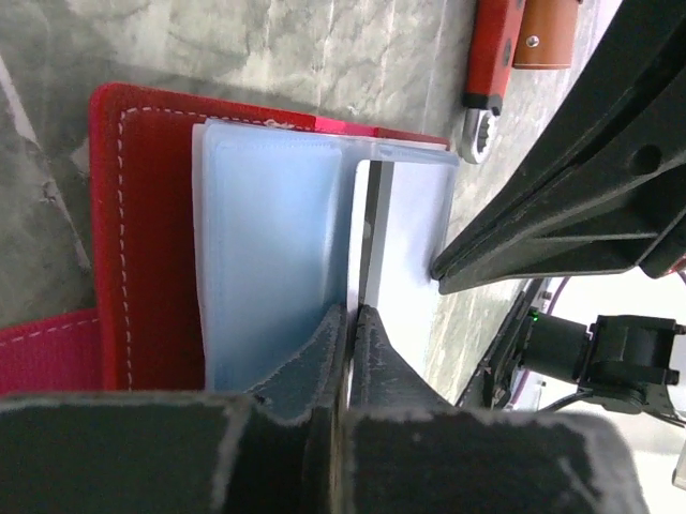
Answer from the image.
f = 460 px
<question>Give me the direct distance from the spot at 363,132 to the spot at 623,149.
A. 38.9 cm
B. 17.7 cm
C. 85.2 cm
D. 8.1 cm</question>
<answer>D. 8.1 cm</answer>
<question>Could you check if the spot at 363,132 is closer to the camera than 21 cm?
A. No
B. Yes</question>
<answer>B. Yes</answer>
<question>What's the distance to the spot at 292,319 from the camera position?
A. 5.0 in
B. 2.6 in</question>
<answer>A. 5.0 in</answer>
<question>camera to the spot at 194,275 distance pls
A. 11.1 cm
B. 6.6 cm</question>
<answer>A. 11.1 cm</answer>
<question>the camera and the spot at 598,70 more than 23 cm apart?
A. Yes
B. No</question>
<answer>B. No</answer>
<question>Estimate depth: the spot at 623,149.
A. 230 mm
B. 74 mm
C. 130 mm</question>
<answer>C. 130 mm</answer>
